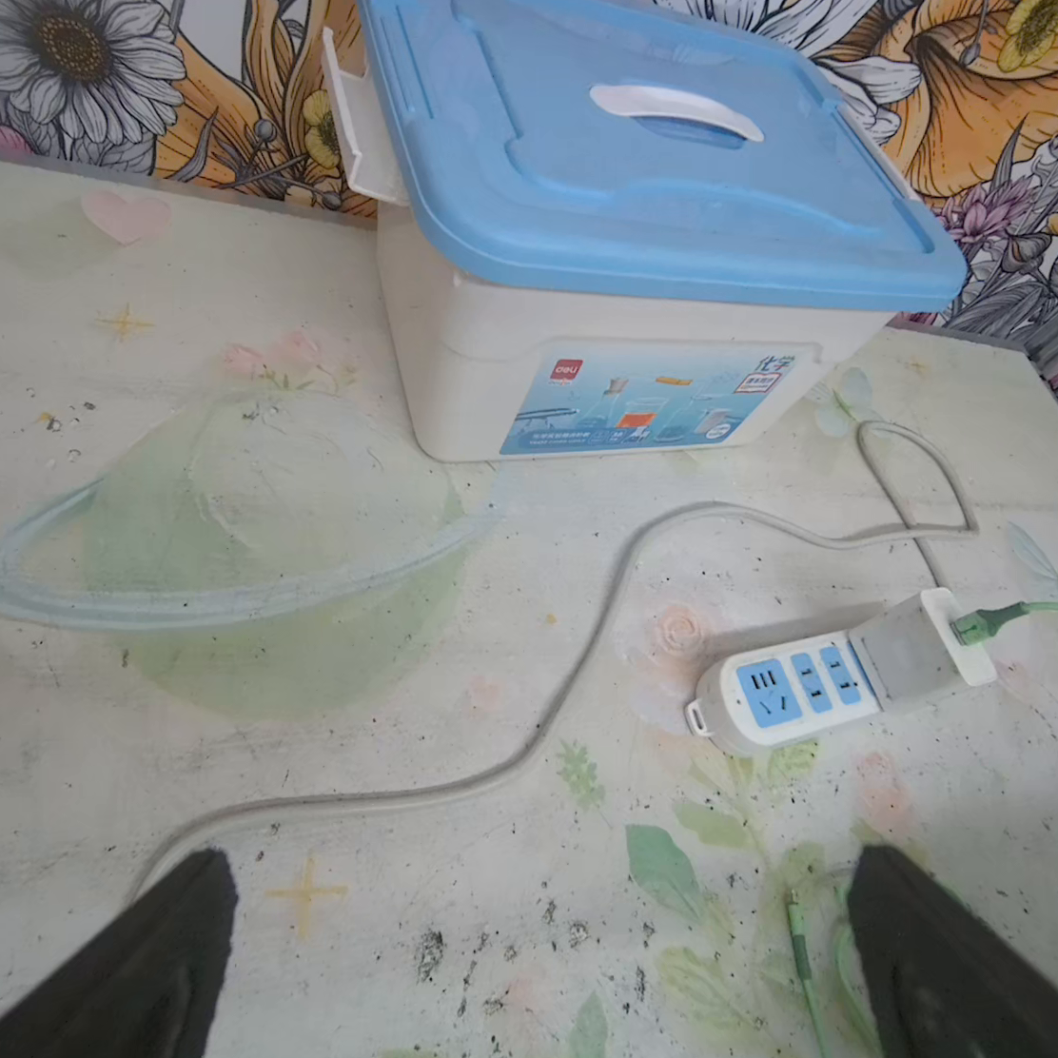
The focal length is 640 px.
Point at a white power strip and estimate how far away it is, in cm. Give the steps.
Pixel: (775, 694)
Opposite edges: (689, 726), (956, 636)
Size in the image = √((956 - 689)² + (726 - 636)²) = 282 px
Real size ≈ 15.8 cm
Distance from the camera = focal length × real size / size in the image = 640 × 15.8 / 282 = 35.9 cm
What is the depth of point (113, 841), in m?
0.26
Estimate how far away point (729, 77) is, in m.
0.41
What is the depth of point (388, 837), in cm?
29.6
